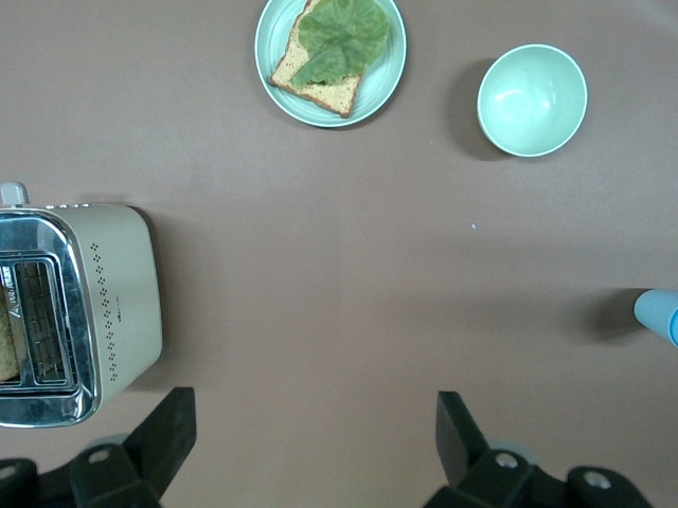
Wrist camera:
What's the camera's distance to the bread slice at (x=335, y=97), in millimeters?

544 mm

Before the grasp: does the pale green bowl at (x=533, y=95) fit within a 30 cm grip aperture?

yes

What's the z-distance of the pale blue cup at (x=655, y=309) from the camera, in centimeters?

54.7 cm

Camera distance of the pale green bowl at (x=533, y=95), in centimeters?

54.6 cm

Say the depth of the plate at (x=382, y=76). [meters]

0.549 m

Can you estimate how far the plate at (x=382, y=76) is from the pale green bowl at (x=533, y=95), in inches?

8.0 in

